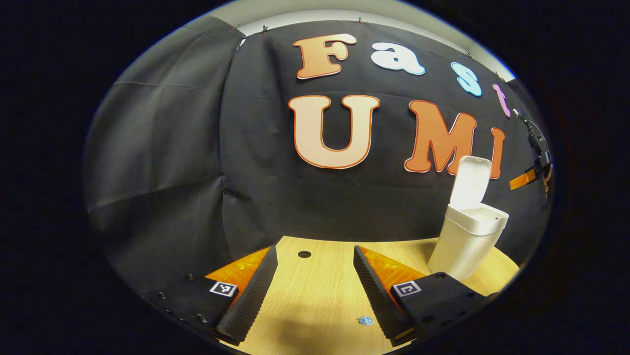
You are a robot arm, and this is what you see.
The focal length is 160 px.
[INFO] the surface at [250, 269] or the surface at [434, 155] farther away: The surface at [434, 155]
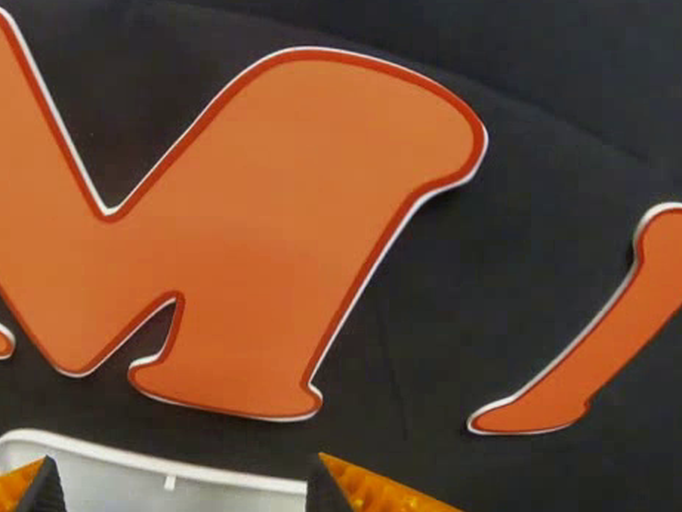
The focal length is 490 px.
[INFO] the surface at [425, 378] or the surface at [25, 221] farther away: The surface at [425, 378]
